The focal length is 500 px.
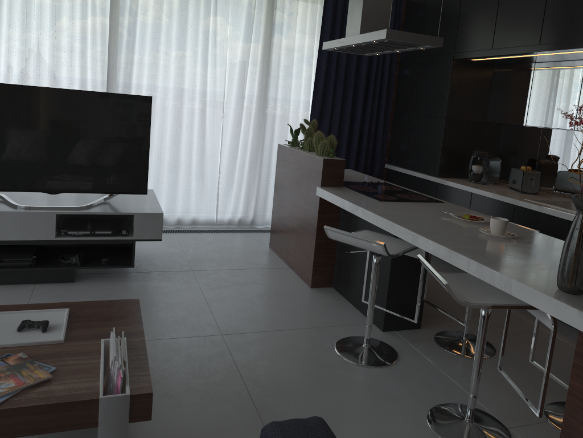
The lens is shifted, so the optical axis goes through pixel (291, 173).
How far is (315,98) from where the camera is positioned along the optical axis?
5298 mm

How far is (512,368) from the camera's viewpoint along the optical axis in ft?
9.06

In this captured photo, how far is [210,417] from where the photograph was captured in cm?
210

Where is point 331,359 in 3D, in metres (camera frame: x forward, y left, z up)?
(2.69, -0.21, -0.99)

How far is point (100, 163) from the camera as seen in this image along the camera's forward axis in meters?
3.48

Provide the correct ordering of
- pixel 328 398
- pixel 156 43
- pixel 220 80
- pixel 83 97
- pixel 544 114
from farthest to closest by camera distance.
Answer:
pixel 220 80
pixel 156 43
pixel 544 114
pixel 83 97
pixel 328 398

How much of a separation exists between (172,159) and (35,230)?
1864 mm

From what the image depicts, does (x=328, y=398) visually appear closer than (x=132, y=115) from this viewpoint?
Yes

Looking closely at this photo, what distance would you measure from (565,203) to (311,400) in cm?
280

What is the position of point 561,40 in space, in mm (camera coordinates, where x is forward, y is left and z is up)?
(3536, -1899, 935)

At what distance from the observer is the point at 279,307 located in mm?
3301

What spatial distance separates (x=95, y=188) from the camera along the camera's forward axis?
3.50 meters

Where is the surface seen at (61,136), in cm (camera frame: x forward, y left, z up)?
(337, 154, 25)

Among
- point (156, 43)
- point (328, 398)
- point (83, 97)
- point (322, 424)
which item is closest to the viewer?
point (322, 424)

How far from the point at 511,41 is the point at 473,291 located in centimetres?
264

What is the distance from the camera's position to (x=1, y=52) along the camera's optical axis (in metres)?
4.37

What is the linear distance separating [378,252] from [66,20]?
3.64m

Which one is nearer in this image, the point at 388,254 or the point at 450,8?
the point at 388,254

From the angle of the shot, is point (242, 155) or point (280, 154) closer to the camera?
point (280, 154)

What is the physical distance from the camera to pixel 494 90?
15.7ft

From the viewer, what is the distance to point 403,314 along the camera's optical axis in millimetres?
3107

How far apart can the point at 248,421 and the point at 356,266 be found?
1.52m

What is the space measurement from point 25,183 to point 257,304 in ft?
5.68
